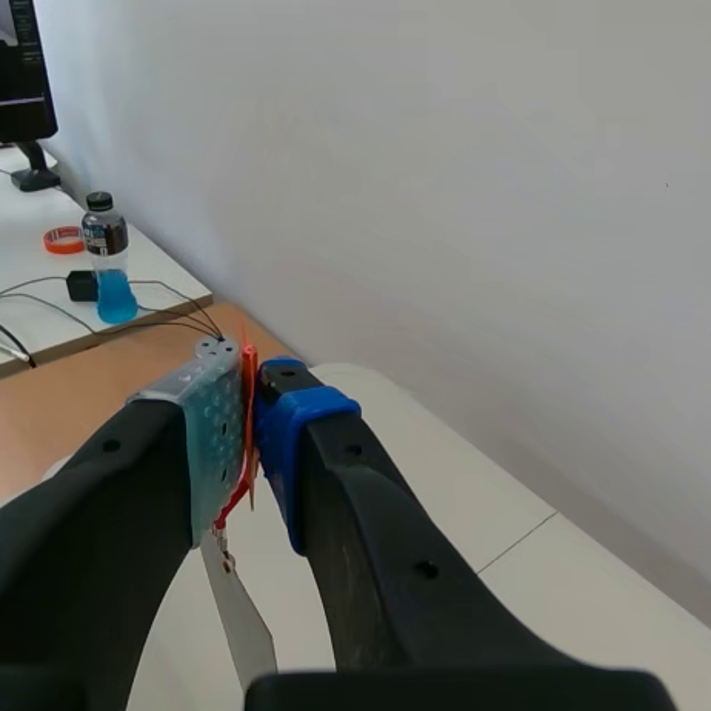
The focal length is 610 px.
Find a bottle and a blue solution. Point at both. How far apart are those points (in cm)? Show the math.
Bottle: at (103, 226), depth ≈ 93.9 cm
Blue solution: at (117, 300), depth ≈ 104.3 cm
Offset in the image plane ≈ 10.5 cm
Depth offset = 104.3 − 93.9 = 10.4 cm
Distance = √(offset in the image plane² + depth offset²) = √(10.5² + 10.4²) = 14.8 cm
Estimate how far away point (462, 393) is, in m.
0.745
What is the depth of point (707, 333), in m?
0.495
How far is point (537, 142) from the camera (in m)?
0.555
